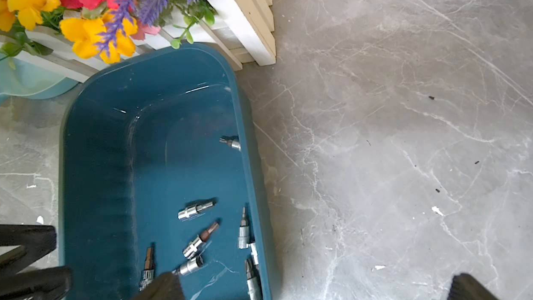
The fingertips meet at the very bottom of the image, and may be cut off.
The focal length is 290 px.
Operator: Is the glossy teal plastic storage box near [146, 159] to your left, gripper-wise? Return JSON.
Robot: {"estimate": true}
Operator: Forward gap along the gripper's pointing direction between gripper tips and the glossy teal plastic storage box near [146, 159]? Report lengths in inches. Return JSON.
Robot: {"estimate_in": 7.5}
